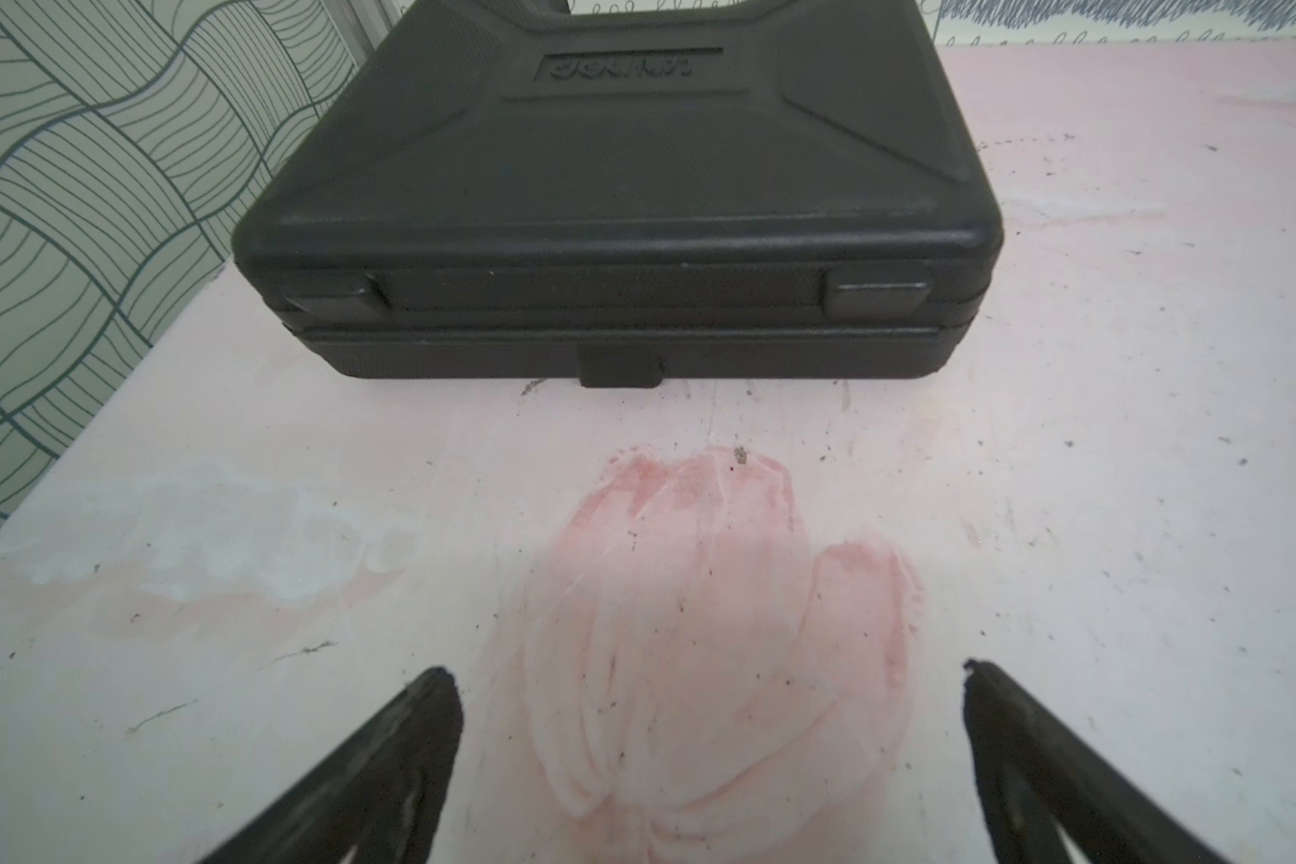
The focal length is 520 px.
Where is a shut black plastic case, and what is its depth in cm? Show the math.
Position in the image: (620, 179)
Endpoints: (265, 190), (982, 165)
Size in pixels = √((982 − 265)² + (190 − 165)²) = 717 px
Real size ≈ 21.8 cm
Depth = focal length × real size / size in pixels = 520 × 21.8 / 717 = 15.8 cm
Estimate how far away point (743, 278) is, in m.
0.147
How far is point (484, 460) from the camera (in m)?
0.180
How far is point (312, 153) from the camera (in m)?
0.171
